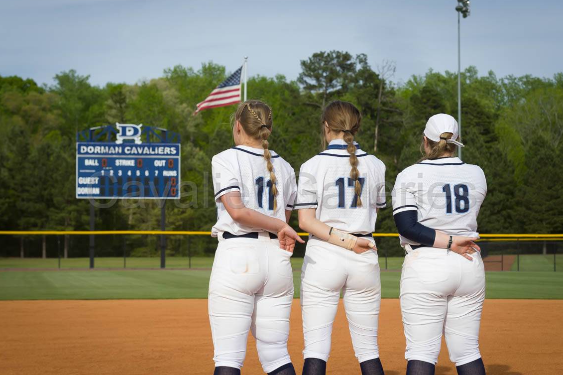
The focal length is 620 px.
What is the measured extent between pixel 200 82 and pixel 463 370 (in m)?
55.8

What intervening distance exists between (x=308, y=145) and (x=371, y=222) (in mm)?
37790

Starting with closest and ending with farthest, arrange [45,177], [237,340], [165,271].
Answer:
1. [237,340]
2. [165,271]
3. [45,177]

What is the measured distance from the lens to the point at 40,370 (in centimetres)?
583

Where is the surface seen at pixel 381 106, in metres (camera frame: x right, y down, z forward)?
(7.32, -5.97, 45.98)

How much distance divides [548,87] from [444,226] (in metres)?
57.2

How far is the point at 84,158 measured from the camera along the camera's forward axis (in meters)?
22.0

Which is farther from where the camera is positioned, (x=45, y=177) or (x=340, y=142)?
(x=45, y=177)

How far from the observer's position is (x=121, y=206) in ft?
145

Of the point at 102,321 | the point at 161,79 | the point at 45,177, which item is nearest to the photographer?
the point at 102,321

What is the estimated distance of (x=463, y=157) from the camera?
117 feet

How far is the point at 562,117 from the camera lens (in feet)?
154

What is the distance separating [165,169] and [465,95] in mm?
37312

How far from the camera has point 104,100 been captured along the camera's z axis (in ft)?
192

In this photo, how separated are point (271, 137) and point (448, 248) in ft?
116

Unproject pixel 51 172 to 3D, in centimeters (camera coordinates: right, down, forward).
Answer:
(-1580, -106, 4282)

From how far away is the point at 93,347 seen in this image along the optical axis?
7.08 metres

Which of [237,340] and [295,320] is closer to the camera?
[237,340]

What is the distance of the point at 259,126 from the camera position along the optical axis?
3.60 metres

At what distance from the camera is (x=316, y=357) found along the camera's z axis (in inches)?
147

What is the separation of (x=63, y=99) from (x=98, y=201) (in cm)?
1850

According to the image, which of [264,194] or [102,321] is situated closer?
[264,194]

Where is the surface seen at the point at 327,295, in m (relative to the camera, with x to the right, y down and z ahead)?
(0.27, 0.64, 3.73)
